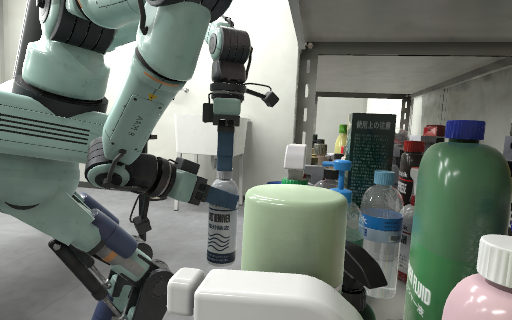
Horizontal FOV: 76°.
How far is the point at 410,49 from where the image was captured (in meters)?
0.636

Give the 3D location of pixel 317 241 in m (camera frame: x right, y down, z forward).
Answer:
(0.030, 0.039, 0.158)

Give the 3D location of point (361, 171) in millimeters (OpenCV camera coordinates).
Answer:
(230, 25, 713)

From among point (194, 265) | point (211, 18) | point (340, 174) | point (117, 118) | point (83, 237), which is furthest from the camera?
point (194, 265)

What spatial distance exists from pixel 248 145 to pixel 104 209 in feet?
8.189

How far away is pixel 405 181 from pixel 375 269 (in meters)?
0.569

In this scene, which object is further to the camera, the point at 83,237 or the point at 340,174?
the point at 83,237

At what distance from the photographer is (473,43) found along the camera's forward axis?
61.5 cm

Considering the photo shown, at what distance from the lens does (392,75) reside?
1010 mm

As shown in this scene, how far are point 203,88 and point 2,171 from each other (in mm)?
2892

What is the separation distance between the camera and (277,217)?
15.8cm

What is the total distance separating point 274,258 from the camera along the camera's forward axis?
0.160 metres

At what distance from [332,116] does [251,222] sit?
122.12 inches

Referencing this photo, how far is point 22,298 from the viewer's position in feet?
4.596

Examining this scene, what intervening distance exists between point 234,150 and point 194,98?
0.935 metres

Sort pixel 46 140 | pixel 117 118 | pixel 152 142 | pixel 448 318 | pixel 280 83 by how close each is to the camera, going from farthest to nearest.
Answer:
pixel 152 142 → pixel 280 83 → pixel 46 140 → pixel 117 118 → pixel 448 318

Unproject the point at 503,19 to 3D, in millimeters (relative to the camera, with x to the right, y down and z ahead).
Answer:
(373, -212, 492)

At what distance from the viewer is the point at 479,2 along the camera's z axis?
435mm

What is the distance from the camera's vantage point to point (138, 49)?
0.371 meters

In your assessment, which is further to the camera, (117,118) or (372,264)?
(117,118)

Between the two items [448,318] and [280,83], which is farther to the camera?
[280,83]

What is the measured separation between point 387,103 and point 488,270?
84.95 inches

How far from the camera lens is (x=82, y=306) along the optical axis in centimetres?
136.3
